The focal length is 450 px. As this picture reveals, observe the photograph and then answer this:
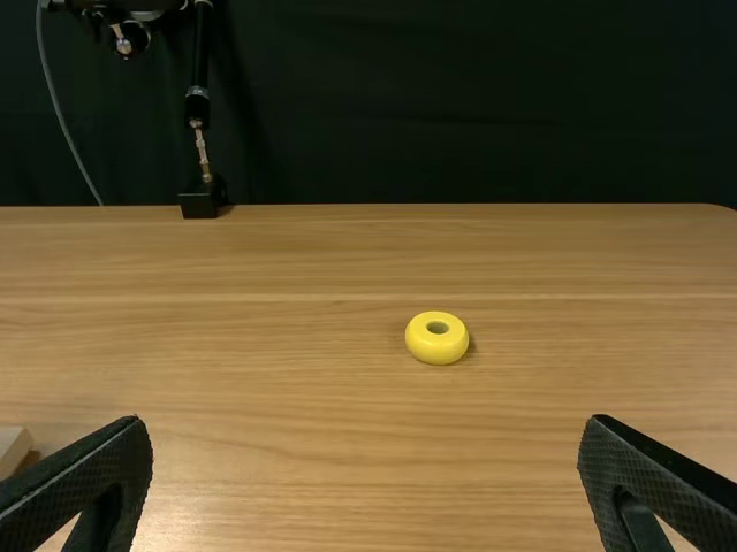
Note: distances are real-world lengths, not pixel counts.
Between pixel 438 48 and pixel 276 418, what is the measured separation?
53.1cm

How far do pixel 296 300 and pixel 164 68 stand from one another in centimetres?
42.4

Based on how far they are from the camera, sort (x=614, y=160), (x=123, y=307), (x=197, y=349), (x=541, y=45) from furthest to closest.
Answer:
1. (x=614, y=160)
2. (x=541, y=45)
3. (x=123, y=307)
4. (x=197, y=349)

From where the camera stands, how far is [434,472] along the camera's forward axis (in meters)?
0.26

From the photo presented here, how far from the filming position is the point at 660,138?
0.63 metres

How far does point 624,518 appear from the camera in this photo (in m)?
0.08

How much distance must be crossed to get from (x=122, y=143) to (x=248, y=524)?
61.2 cm

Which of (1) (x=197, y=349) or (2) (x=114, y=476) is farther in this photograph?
(1) (x=197, y=349)

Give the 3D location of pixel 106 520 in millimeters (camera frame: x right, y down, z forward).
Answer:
(-47, 45, 82)

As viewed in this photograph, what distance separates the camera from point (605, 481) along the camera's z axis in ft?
0.28

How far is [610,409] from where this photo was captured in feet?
0.98

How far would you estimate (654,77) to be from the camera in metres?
0.60

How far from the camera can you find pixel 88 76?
61.5 centimetres

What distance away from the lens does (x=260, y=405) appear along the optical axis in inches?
12.14

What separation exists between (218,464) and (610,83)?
664mm

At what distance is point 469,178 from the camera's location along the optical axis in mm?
681

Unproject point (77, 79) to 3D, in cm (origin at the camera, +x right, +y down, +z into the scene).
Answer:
(-39.6, -27.8, 61.7)

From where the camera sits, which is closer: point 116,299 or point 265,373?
point 265,373

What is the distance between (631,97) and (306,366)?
58.9 centimetres

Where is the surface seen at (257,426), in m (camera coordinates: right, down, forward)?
(-0.068, 0.098, 0.293)

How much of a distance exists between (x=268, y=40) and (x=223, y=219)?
0.841ft

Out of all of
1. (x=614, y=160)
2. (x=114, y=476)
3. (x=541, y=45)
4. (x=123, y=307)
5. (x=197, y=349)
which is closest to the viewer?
(x=114, y=476)

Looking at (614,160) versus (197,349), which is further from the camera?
(614,160)
